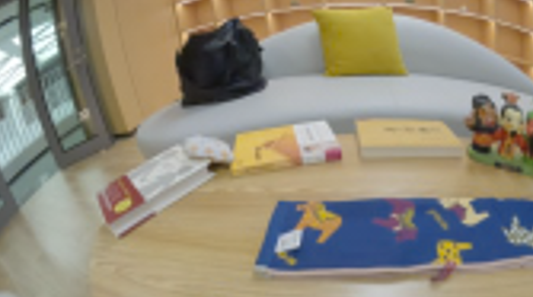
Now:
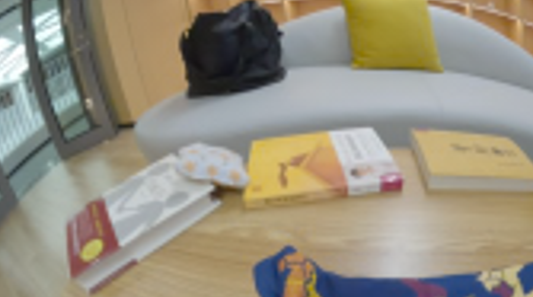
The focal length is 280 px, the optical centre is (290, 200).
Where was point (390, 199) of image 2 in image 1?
[333, 165]
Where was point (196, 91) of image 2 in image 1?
[189, 100]
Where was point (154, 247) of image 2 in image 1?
[169, 202]
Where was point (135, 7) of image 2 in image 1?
[128, 23]
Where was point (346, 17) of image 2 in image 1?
[319, 31]
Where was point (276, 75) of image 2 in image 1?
[257, 85]
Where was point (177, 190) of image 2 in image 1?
[184, 164]
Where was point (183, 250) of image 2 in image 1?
[189, 203]
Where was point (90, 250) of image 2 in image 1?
[121, 206]
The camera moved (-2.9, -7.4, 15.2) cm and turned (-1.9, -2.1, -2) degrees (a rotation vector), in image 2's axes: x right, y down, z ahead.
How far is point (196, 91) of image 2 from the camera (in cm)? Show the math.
Same point in image 1: (189, 100)
Lens distortion: too large to triangulate
Depth by eye ≈ 94.4 cm
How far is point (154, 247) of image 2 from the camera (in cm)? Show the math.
Same point in image 1: (169, 202)
Lens distortion: too large to triangulate
Depth by eye ≈ 30.7 cm
